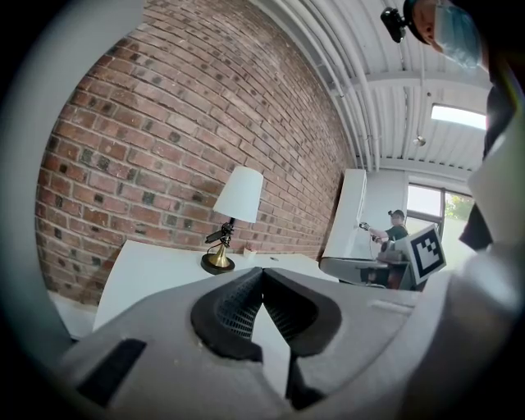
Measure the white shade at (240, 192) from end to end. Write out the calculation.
True span ≈ 17.1 cm
Opposite edges: (234, 217), (247, 167)
Span in pixels = √((247 − 234)² + (217 − 167)²) = 52 px
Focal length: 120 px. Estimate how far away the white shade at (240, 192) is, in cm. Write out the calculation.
Depth = focal length × true span / span in pixels = 120 × 17.1 / 52 = 39.5 cm
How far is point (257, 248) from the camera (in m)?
0.734
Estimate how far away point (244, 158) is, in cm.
56.5
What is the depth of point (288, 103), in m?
0.675
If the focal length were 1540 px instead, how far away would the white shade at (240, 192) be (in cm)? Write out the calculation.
Depth = focal length × true span / span in pixels = 1540 × 17.1 / 52 = 506.4 cm
